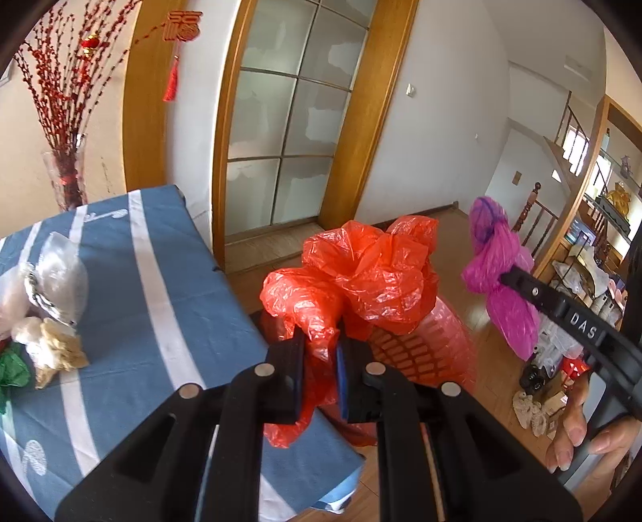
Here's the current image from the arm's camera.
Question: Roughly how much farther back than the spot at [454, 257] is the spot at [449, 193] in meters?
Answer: 0.69

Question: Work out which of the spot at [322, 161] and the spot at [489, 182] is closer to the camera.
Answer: spot at [322, 161]

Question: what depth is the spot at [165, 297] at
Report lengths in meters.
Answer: 0.24

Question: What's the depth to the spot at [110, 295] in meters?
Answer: 0.21

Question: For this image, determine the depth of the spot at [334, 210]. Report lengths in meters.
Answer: 1.78

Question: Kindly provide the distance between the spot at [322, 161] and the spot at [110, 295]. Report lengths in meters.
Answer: 1.62

